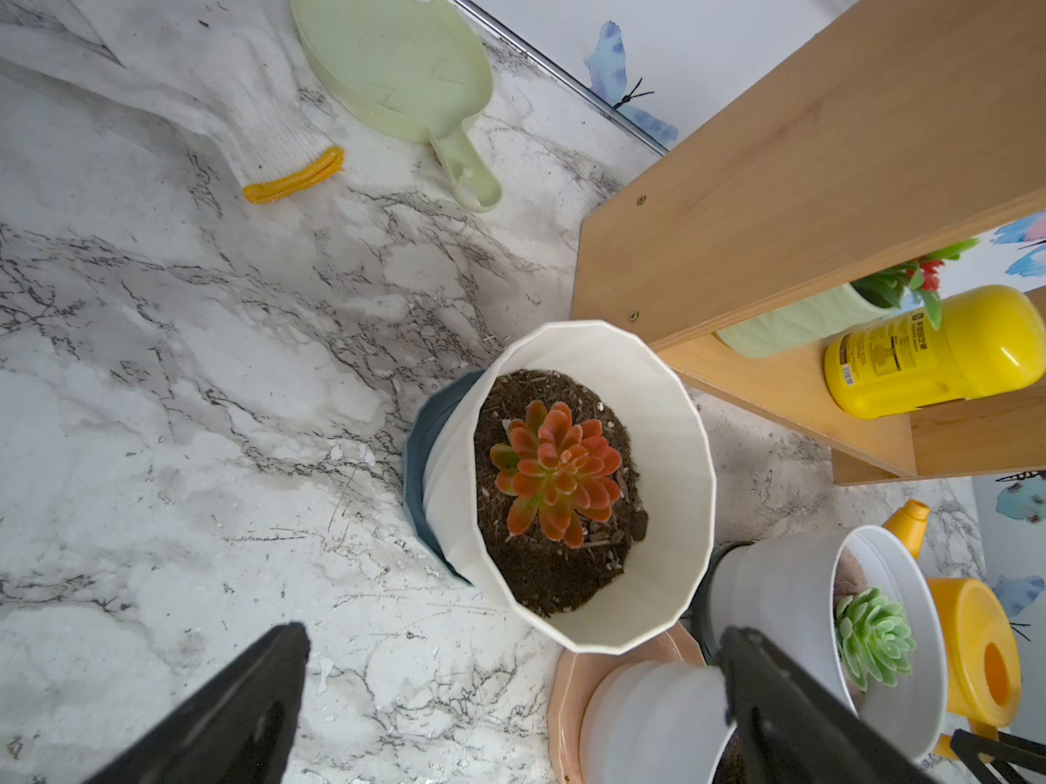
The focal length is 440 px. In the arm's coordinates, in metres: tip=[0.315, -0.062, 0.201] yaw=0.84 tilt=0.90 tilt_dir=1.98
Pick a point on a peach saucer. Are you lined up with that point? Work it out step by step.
Peach saucer: at (582, 671)
Going straight down, the gripper lands at: (360, 590)
Error right in the picture ~ 0.152 m
Error up in the picture ~ -0.052 m
Picture right, in the arm's axes = (cos(yaw), sin(yaw)) = (cos(0.84), sin(0.84)) = (0.667, 0.745)
Picture up, in the arm's axes = (-sin(yaw), cos(yaw)) = (-0.745, 0.667)
Move = error right * picture right + error up * picture up = 0.152 * (0.667, 0.745) + (-0.052) * (-0.745, 0.667) = (0.140, 0.079) m
Target = tip + move = (0.315, -0.062) + (0.140, 0.079) = (0.455, 0.017) m
Distance to move = sqrt(0.140**2 + 0.079**2) = 0.161 m
Lined up (within 0.02 m)? 0.161 >= 0.02, so no
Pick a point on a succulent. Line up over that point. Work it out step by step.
Succulent: at (556, 464)
Going straight down, the gripper lands at: (360, 590)
Error right in the picture ~ 0.065 m
Error up in the picture ~ 0.057 m
Picture right, in the arm's axes = (cos(yaw), sin(yaw)) = (cos(0.84), sin(0.84)) = (0.667, 0.745)
Picture up, in the arm's axes = (-sin(yaw), cos(yaw)) = (-0.745, 0.667)
Move = error right * picture right + error up * picture up = 0.065 * (0.667, 0.745) + 0.057 * (-0.745, 0.667) = (0.001, 0.086) m
Target = tip + move = (0.315, -0.062) + (0.001, 0.086) = (0.316, 0.024) m
Distance to move = sqrt(0.001**2 + 0.086**2) = 0.086 m
Lined up already (within 0.02 m)? 0.086 >= 0.02, so no
